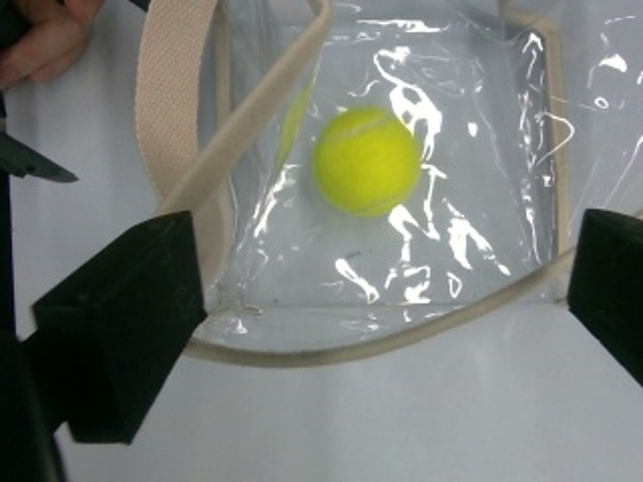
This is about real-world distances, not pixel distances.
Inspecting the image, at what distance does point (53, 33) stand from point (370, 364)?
28.8 cm

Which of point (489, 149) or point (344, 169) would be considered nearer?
point (344, 169)

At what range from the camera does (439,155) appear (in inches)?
12.57

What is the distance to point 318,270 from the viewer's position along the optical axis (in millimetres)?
316

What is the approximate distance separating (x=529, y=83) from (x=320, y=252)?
0.203 metres

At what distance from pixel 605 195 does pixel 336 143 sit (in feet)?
0.690

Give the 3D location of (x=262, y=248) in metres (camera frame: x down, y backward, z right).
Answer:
(0.005, -0.318, -0.042)

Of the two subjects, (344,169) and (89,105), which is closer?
(344,169)

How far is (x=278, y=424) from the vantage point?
12.33 inches

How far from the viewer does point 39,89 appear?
0.317m

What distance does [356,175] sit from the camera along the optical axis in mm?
283

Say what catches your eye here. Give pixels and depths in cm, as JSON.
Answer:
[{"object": "webbing handles", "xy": [171, 111], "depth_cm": 17.5}]

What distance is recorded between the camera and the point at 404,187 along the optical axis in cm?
29.2

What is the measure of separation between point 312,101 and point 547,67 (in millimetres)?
180

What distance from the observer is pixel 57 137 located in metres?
0.317

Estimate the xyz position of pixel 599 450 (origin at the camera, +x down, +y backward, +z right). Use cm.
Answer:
(15.8, -31.1, 20.9)

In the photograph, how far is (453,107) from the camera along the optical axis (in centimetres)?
31.9
